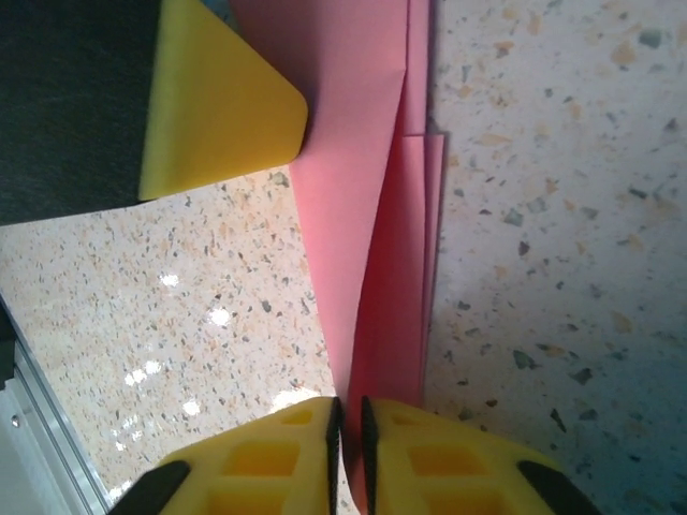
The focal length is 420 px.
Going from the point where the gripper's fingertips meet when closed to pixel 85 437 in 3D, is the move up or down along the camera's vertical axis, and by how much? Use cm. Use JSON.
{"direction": "down", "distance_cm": 6.8}

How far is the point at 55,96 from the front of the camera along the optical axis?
0.208 feet

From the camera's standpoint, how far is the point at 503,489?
56 mm

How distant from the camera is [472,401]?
0.086 m

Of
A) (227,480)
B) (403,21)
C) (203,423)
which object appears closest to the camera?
(227,480)

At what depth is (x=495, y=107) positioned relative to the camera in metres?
0.074

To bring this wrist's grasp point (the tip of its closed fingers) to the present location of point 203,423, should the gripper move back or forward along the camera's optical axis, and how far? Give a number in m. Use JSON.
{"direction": "forward", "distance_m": 0.062}

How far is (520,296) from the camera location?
0.077 metres

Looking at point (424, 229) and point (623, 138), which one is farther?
point (424, 229)

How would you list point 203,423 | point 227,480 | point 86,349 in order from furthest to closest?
point 86,349 > point 203,423 > point 227,480

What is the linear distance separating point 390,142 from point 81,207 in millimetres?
58

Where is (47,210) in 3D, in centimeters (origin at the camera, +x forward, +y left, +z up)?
(6.9, 4.9, 0.8)

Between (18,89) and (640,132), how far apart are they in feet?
0.305

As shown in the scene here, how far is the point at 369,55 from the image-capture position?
8.6cm

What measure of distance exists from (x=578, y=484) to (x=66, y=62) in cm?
11.1

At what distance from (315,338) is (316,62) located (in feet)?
0.222

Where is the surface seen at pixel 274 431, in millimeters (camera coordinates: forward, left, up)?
(72, 12, -29)

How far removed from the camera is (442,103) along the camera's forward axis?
80 millimetres

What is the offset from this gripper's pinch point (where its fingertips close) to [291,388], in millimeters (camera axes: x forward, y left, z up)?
(28, 17, -2)

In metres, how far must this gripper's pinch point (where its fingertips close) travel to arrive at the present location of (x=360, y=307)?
0.025

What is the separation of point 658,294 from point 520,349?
24 mm

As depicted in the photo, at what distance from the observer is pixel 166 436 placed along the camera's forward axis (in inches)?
6.93

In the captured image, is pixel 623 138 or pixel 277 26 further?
pixel 277 26

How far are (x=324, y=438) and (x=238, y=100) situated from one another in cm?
6.3

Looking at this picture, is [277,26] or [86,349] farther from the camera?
[86,349]

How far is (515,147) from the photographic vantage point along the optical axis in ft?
0.240

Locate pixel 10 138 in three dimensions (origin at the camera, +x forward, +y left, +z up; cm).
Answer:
(6.4, 5.1, 1.9)
